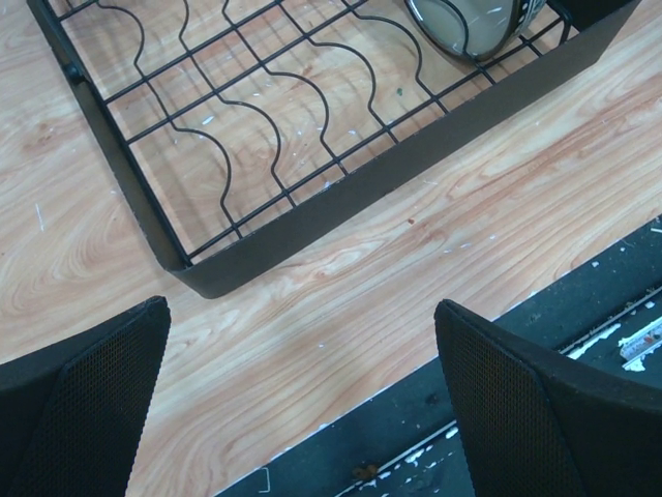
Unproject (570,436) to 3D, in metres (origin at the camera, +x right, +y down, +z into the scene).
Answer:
(0.039, 0.031, 0.075)

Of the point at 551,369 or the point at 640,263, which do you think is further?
the point at 640,263

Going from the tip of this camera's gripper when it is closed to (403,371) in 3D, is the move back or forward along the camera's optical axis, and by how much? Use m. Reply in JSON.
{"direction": "forward", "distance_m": 0.099}

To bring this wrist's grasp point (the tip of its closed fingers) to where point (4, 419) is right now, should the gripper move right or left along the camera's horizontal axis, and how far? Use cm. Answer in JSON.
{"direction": "left", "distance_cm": 3.9}

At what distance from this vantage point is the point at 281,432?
241 mm

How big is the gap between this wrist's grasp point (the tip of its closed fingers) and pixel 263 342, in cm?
11.7

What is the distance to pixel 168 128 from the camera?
30.6cm

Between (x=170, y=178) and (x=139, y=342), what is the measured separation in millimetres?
198

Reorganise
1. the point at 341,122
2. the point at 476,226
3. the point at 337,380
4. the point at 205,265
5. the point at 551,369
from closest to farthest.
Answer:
the point at 551,369, the point at 205,265, the point at 337,380, the point at 476,226, the point at 341,122

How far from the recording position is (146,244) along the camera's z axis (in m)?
0.279

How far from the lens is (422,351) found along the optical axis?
0.251 meters

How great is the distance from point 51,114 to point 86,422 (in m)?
0.307

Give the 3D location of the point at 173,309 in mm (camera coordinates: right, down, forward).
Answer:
(-96, 37, 265)

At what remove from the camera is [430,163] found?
0.260 m

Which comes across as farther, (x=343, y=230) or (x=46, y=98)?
(x=46, y=98)

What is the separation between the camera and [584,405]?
72 mm

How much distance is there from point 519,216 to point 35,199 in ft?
1.042

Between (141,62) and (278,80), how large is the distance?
0.107 metres

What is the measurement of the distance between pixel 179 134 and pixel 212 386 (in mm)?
171

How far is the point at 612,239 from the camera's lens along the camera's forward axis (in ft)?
0.872

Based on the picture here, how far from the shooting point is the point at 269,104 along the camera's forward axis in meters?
0.307

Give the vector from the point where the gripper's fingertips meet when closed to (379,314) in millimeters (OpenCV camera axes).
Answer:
(38, 18, 110)

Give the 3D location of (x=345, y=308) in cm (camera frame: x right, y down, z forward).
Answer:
(0.8, 3.5, 26.1)

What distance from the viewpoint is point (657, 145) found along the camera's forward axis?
0.928 feet

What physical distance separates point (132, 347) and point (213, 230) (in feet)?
0.563

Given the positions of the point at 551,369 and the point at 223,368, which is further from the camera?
the point at 223,368

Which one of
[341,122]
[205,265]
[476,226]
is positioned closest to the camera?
[205,265]
